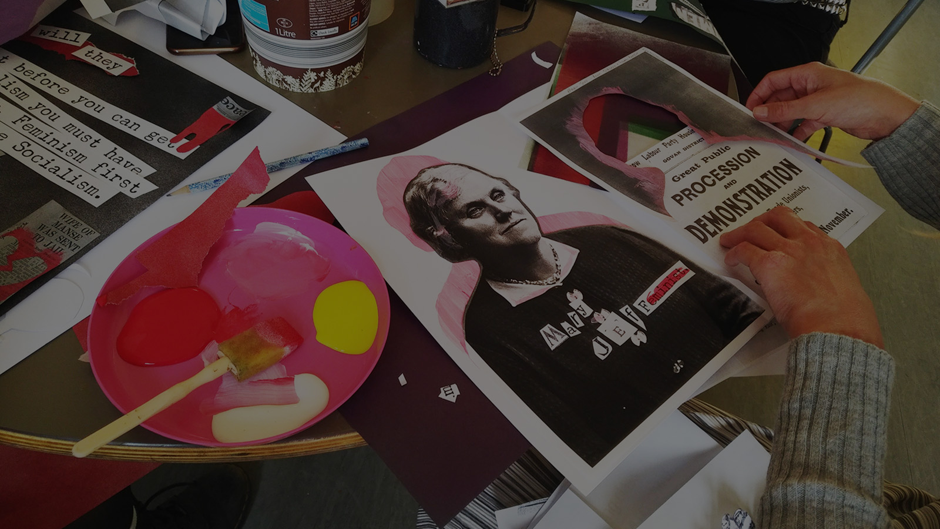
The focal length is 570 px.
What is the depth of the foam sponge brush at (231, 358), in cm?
39.8
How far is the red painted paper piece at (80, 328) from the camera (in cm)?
44.4
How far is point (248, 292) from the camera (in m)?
0.45
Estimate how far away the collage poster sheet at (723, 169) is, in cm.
62.4
